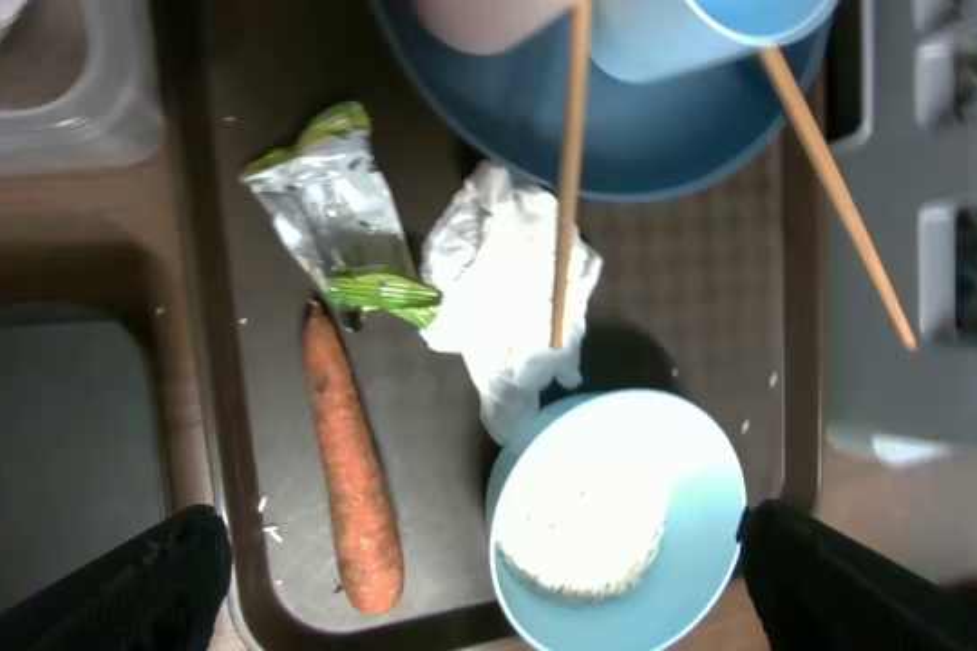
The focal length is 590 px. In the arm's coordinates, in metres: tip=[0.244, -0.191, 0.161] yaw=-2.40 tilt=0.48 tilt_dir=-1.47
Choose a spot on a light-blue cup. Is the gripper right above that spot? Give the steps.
Light-blue cup: at (643, 621)
Where the gripper would land: (362, 374)
Offset right in the picture ≈ 0.122 m
Offset up in the picture ≈ -0.114 m
Picture right, in the arm's axes = (cos(yaw), sin(yaw)) = (cos(-2.40), sin(-2.40)) = (-0.737, -0.675)
Picture up, in the arm's axes = (-sin(yaw), cos(yaw)) = (0.675, -0.737)
Move = offset right × picture right + offset up × picture up = 0.122 × (-0.737, -0.675) + (-0.114) × (0.675, -0.737) = (-0.167, 0.002) m
New position = tip + move = (0.244, -0.191) + (-0.167, 0.002) = (0.077, -0.189) m
Distance to move = √((-0.167)² + 0.002²) = 0.167 m
Lined up (within 0.02 m)? 0.167 ≥ 0.02, so no
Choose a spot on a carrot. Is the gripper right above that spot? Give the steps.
Carrot: at (369, 554)
Where the gripper would land: (362, 374)
Offset right in the picture ≈ 0.000 m
Offset up in the picture ≈ -0.071 m
Picture right, in the arm's axes = (cos(yaw), sin(yaw)) = (cos(-2.40), sin(-2.40)) = (-0.737, -0.675)
Picture up, in the arm's axes = (-sin(yaw), cos(yaw)) = (0.675, -0.737)
Move = offset right × picture right + offset up × picture up = 0.000 × (-0.737, -0.675) + (-0.071) × (0.675, -0.737) = (-0.048, 0.052) m
New position = tip + move = (0.244, -0.191) + (-0.048, 0.052) = (0.196, -0.139) m
Distance to move = √((-0.048)² + 0.052²) = 0.071 m
Lined up (within 0.02 m)? 0.071 ≥ 0.02, so no
